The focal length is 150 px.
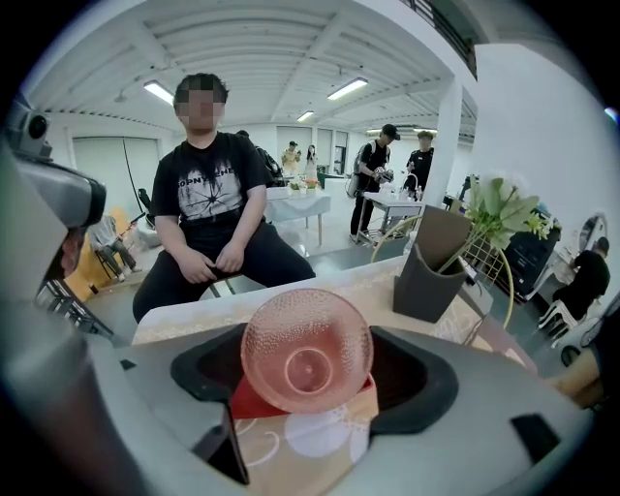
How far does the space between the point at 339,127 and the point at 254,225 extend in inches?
229.64

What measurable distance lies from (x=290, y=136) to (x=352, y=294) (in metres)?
5.54

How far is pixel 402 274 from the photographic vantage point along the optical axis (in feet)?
0.75

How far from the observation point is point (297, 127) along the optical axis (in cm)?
399.5

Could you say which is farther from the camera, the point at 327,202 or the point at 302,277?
the point at 327,202

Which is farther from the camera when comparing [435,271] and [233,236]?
[233,236]

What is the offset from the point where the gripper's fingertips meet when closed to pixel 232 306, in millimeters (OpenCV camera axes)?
(-122, 39, 113)

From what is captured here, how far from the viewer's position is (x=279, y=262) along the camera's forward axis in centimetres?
49.9

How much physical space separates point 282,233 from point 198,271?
1987mm

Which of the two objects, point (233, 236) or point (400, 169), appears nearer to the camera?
point (233, 236)

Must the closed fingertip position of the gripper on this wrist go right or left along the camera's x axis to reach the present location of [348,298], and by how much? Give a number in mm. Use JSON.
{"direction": "right", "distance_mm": 72}

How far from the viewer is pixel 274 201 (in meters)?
1.50

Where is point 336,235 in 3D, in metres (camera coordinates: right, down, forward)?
(0.429, -0.251, 2.326)

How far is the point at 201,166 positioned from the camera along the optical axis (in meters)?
0.44

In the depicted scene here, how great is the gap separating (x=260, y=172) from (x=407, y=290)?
638 mm

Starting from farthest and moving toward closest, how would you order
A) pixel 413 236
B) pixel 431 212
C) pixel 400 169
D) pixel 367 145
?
pixel 400 169 → pixel 367 145 → pixel 413 236 → pixel 431 212

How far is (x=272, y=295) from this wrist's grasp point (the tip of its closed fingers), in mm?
148

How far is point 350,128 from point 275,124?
2.65 meters

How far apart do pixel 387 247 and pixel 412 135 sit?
14.286ft

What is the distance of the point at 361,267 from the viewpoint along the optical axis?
303 mm

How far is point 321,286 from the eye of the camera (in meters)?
0.26

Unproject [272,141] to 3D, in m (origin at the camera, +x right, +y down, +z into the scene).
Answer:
(-1.230, -3.608, 4.069)

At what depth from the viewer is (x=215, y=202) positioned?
495 mm

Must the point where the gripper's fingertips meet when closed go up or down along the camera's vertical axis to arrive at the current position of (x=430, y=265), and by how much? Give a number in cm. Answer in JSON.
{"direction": "up", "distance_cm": 3.0}

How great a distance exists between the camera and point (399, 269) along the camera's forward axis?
29.6 centimetres

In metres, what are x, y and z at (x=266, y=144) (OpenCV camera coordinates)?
(-1.421, -3.511, 4.077)

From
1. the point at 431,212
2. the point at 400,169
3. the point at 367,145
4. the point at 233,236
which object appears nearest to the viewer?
the point at 431,212
